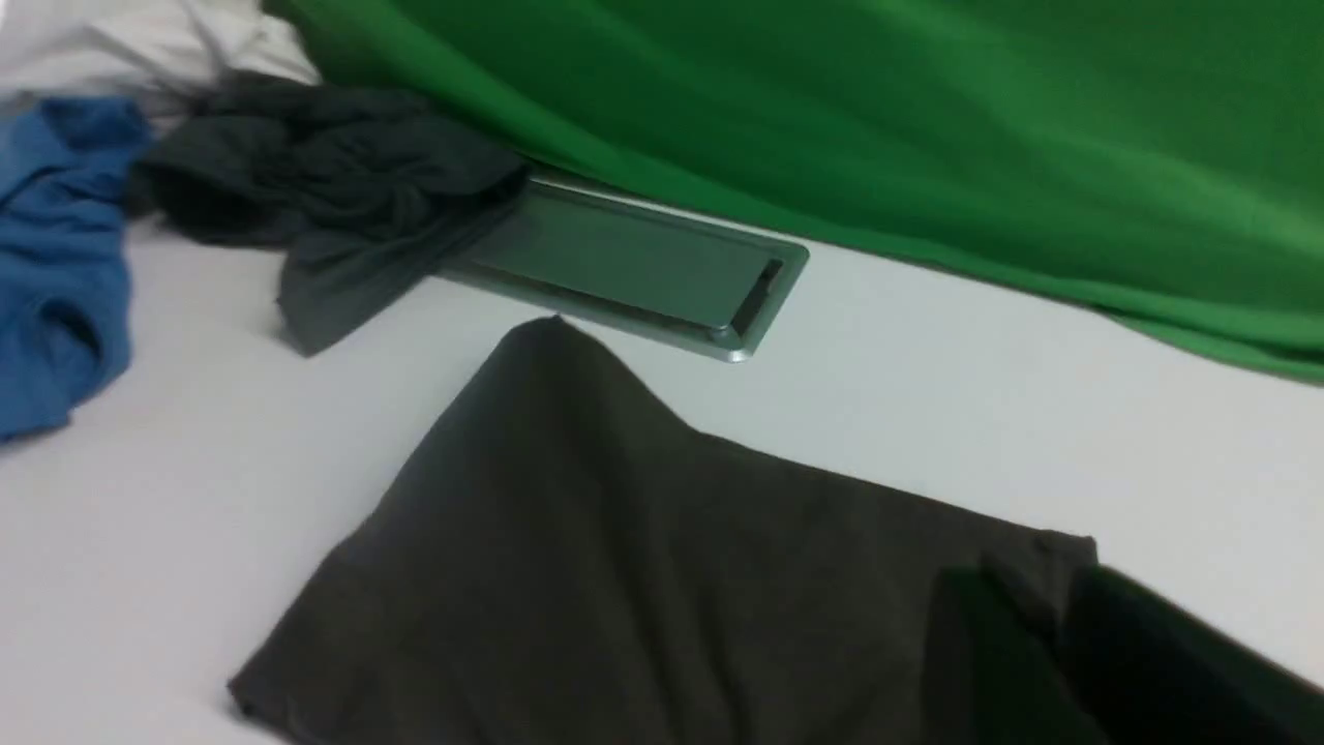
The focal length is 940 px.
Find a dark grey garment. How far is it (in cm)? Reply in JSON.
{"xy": [608, 583], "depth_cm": 40.4}
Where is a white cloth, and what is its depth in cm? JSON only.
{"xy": [149, 50], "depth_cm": 63.8}
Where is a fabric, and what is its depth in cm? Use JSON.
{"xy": [70, 143], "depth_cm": 65.9}
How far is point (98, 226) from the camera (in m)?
0.631
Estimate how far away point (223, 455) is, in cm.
52.3
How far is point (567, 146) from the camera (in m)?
0.664
